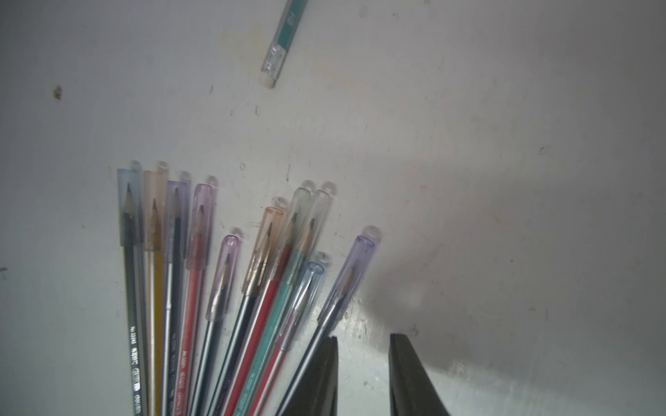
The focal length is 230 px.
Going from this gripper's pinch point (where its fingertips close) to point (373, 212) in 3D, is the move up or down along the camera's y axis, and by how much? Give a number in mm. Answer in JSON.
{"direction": "up", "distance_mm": 53}

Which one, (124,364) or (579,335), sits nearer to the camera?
(579,335)

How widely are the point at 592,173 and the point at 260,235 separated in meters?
0.154

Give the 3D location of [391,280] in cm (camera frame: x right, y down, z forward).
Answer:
(2.0, 2.9, 11.4)

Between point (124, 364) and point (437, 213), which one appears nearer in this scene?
point (437, 213)

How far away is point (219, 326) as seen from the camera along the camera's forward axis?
0.141 m

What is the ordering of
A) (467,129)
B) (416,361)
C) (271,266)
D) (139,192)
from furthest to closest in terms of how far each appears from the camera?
(139,192)
(271,266)
(467,129)
(416,361)

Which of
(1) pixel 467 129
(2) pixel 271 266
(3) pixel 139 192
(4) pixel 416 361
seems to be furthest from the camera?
(3) pixel 139 192

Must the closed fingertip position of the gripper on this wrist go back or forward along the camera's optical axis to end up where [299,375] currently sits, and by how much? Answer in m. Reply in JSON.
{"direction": "back", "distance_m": 0.022}

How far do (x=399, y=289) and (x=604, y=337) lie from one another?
8.1 centimetres

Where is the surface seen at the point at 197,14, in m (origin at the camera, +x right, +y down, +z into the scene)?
(-0.092, -0.114, 0.139)

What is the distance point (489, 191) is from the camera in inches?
3.98

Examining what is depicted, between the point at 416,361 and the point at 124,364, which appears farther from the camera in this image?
the point at 124,364

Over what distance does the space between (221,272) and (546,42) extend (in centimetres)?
19.0

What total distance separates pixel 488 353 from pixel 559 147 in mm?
87

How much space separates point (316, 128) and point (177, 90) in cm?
9.9

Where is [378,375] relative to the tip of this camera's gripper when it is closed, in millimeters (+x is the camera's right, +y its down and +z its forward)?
(13, 24, 22)

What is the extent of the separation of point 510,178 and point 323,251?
9.1 centimetres

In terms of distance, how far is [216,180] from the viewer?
0.454 feet

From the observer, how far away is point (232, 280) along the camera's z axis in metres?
0.138

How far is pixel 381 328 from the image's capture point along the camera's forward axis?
0.116 m

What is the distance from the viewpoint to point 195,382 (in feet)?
0.487

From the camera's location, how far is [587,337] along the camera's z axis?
9.4 cm

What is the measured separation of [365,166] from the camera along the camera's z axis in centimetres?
11.5

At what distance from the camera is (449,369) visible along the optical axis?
0.108 meters

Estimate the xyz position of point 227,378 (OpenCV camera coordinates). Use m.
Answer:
(-0.074, 0.090, 0.139)

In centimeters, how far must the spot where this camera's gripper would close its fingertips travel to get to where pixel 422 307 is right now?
3.8
